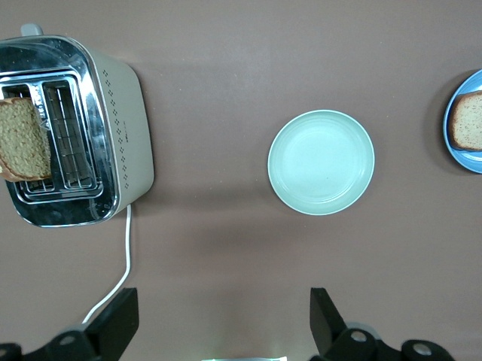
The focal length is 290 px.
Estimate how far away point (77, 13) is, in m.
0.514
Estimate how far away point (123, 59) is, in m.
0.529
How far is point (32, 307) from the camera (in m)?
0.639
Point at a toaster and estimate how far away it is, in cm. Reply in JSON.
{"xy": [124, 135], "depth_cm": 43.0}
